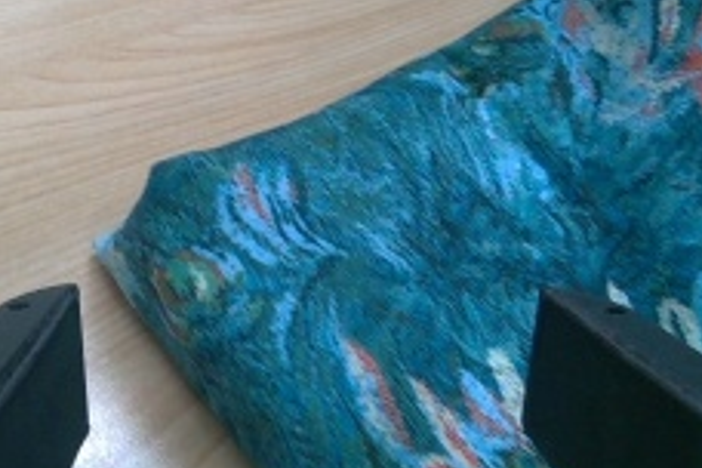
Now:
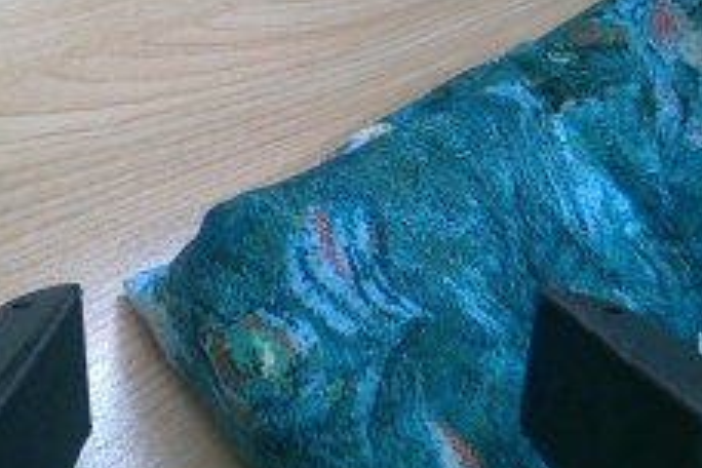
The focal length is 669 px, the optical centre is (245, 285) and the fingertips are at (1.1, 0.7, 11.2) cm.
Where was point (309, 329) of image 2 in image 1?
[235, 260]
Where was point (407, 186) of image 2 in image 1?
[327, 150]
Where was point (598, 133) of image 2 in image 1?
[517, 114]
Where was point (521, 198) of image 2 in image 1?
[438, 165]
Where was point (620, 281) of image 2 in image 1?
[530, 237]
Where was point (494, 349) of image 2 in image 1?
[404, 285]
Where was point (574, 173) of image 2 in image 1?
[494, 148]
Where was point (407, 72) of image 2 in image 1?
[360, 71]
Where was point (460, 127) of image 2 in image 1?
[381, 105]
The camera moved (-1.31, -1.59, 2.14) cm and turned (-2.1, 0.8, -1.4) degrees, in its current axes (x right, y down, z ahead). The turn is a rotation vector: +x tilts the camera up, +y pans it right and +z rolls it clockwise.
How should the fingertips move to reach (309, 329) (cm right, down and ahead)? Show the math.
Match in image 1: (235, 260)
Lens distortion: small
With the camera's turn undone = (235, 260) rotated by (2.1, -0.8, 1.4) degrees = (227, 235)
Disparity in y = 235 − 329 = -94 px
Pixels from centre = 235 − 285 = -50 px
Depth = (focal length × move down − pixels from centre × move ahead) ÷ disparity = (669 × (-1.59) − (-50) × 2.14) ÷ (-94) = (-1063.71 − (-107)) ÷ (-94) = -956.71 ÷ (-94) = 10.2 cm
Right of the camera = (x − centre x) × depth ÷ focal length = (309 − 245) × 10.2 ÷ 669 = 1.0 cm
Down from the camera = (y − centre y) × depth ÷ focal length = (329 − 285) × 10.2 ÷ 669 = 0.7 cm
Offset = (right, down, depth) − fingertips = (1.0, 0.7, 10.2) − (1.1, 0.7, 11.2) = (-0.1, 0.0, -1.0) cm
Between the fingers? yes
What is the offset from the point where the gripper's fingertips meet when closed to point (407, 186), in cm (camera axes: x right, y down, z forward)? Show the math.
Match in image 1: (327, 150)
Lens distortion: small
With the camera's turn undone = (327, 150) rotated by (2.1, -0.8, 1.4) degrees = (322, 126)
Disparity in x = 322 − 407 = -85 px
Pixels from centre = 322 − 245 = 77 px
Depth = (focal length × move right − pixels from centre × move ahead) ÷ disparity = (669 × (-1.31) − 77 × 2.14) ÷ (-85) = (-876.39 − 164.78) ÷ (-85) = -1041.17 ÷ (-85) = 12.2 cm
Right of the camera = (x − centre x) × depth ÷ focal length = (407 − 245) × 12.2 ÷ 669 = 3.0 cm
Down from the camera = (y − centre y) × depth ÷ focal length = (186 − 285) × 12.2 ÷ 669 = -1.8 cm
Offset = (right, down, depth) − fingertips = (3.0, -1.8, 12.2) − (1.1, 0.7, 11.2) = (1.9, -2.5, 1.0) cm
Between the fingers? no
